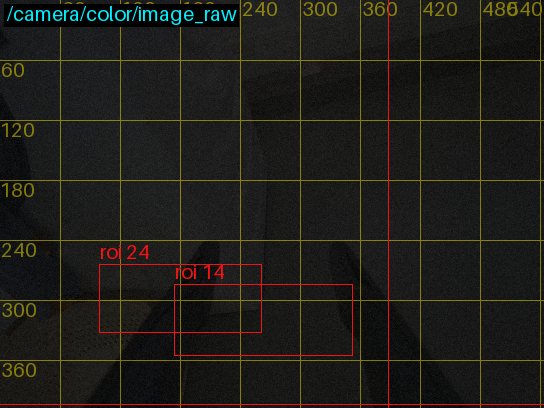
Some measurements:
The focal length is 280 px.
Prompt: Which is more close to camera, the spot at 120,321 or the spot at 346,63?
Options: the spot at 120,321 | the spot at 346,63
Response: the spot at 120,321

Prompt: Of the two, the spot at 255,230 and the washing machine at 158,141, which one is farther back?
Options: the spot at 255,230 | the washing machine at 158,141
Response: the spot at 255,230

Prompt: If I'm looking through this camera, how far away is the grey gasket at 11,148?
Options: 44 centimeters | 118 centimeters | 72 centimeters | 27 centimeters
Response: 27 centimeters

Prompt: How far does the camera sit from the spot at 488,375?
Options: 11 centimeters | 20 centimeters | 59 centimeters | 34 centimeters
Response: 34 centimeters

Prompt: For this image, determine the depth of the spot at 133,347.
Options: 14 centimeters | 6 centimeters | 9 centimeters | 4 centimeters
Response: 6 centimeters

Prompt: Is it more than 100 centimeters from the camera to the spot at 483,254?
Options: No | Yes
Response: No

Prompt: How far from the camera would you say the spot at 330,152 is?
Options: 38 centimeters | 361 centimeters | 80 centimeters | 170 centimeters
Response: 80 centimeters

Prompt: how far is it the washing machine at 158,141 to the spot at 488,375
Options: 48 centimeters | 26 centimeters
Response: 48 centimeters

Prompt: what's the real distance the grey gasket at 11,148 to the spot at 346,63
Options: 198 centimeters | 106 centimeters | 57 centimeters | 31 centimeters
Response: 106 centimeters

